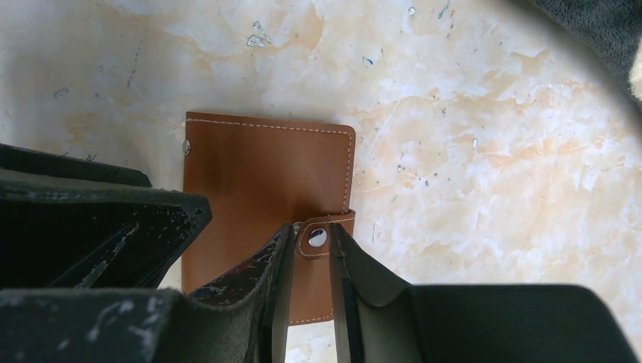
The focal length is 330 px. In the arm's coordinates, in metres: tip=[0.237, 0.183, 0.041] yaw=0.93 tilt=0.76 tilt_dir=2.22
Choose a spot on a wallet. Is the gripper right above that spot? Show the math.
Wallet: at (268, 166)
Where the gripper would land: (307, 222)
Offset right in the image ≈ -0.018 m
Offset up in the image ≈ 0.028 m
Image right, in the arm's axes = (cos(yaw), sin(yaw)) = (cos(0.93), sin(0.93)) = (0.598, 0.802)
Image up, in the arm's axes = (-sin(yaw), cos(yaw)) = (-0.802, 0.598)
Move = offset right * image right + offset up * image up = -0.018 * (0.598, 0.802) + 0.028 * (-0.802, 0.598) = (-0.033, 0.002) m
Goal = tip + move = (0.237, 0.183) + (-0.033, 0.002) = (0.204, 0.185) m
Length of the move = sqrt((-0.033)^2 + 0.002^2) = 0.033 m
Lined up (within 0.02 m)? 0.033 >= 0.02, so no
